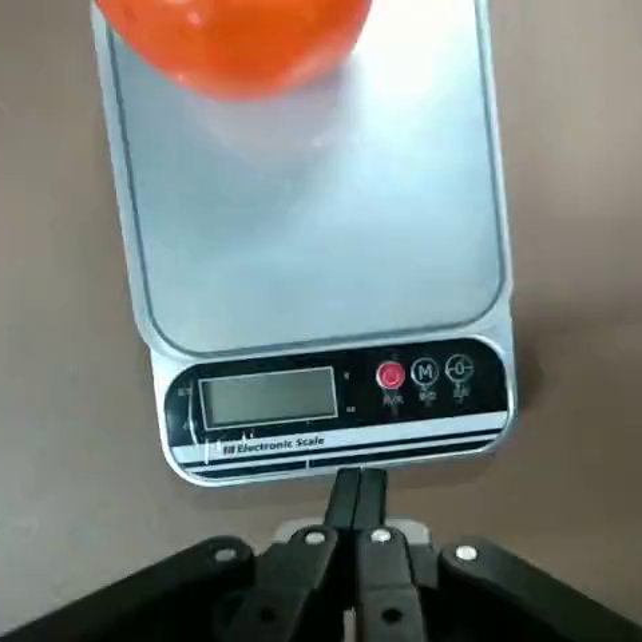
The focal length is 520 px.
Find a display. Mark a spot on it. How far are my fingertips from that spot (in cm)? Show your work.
Where the fingertips would meet: at (364, 496), depth ≈ 15.6 cm
Display: at (268, 399), depth ≈ 21.3 cm
Ahead = object depth - fingertip depth = 21.3 - 15.6 = 5.7 cm
Right of the fingertips ≈ -4.2 cm
Down from the fingertips ≈ -2.2 cm
Total distance = √(ahead² + right² + down²) = √(5.7² + (-4.2)² + (-2.2)²) = 7.4 cm
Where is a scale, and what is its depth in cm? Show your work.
Location: (312, 268)
Edge pixels: (124, 246), (505, 212)
Span in the image = √((505 - 124)² + (246 - 212)²) = 383 px
Physical span ≈ 14.3 cm
Depth = focal length × physical span / span in the image = 520 × 14.3 / 383 = 19.4 cm
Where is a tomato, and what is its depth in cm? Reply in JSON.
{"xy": [249, 28], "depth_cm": 13.5}
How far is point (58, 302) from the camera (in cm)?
22.4
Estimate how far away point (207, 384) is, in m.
0.211
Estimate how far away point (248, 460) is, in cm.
21.5
